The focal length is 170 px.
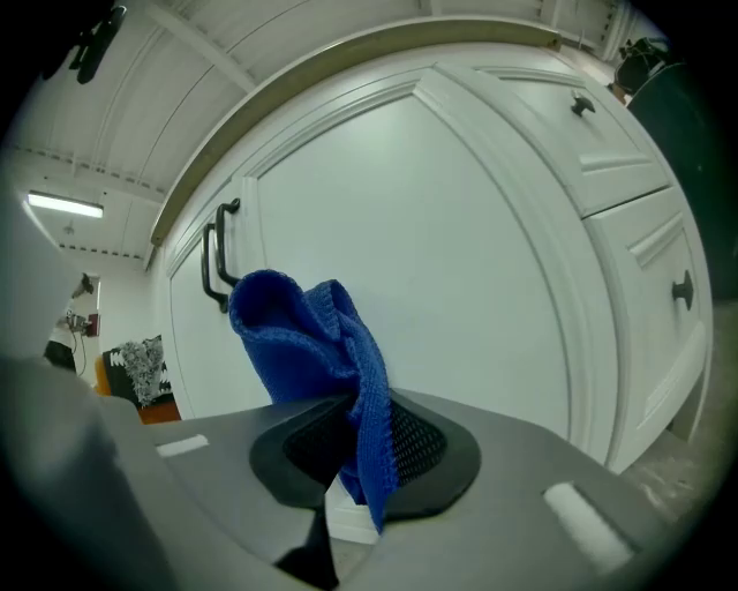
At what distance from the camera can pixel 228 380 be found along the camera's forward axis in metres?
0.151

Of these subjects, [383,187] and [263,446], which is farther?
[383,187]

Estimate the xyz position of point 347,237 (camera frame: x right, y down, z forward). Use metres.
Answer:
(-0.015, -0.042, 0.115)

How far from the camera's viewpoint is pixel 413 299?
0.100 m

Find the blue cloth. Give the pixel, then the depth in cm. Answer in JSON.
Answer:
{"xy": [306, 335], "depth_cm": 8.6}

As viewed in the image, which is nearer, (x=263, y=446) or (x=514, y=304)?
(x=263, y=446)

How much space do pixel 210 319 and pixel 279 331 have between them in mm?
169

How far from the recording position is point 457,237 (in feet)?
0.307

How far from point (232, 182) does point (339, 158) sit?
0.541ft

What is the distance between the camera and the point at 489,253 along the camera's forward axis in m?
0.088

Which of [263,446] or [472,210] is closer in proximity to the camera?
[263,446]

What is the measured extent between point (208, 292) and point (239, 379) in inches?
3.65

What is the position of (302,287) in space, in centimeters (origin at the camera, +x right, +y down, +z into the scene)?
(-4.9, -0.8, 12.4)

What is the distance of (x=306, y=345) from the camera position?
3.23 inches

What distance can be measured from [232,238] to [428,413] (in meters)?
0.227

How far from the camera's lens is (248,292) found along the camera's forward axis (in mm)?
76

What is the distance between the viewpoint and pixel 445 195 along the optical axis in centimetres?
9.6

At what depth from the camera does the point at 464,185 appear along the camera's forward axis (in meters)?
0.093
